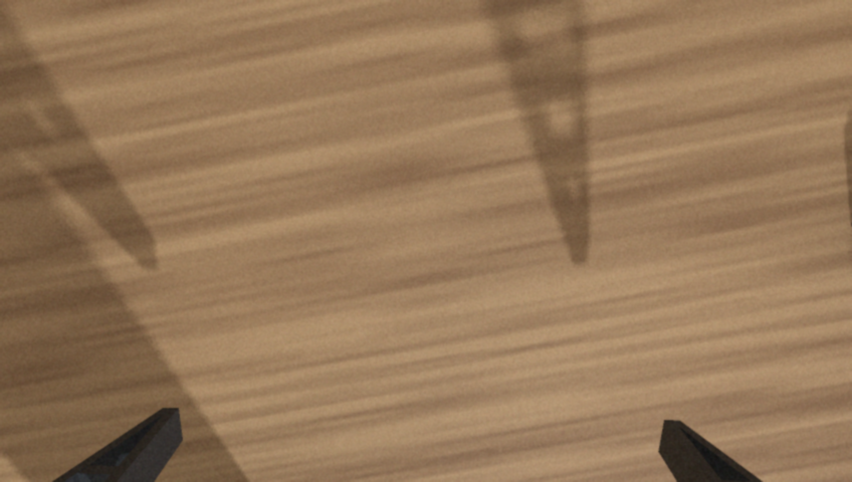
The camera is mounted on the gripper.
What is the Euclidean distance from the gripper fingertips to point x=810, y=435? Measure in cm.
11.5 cm

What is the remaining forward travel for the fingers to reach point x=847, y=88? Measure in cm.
3.1 cm

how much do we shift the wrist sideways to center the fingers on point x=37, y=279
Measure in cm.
9.6 cm to the left

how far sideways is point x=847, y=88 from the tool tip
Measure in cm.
9.8 cm to the right

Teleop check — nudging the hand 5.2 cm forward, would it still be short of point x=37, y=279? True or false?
False

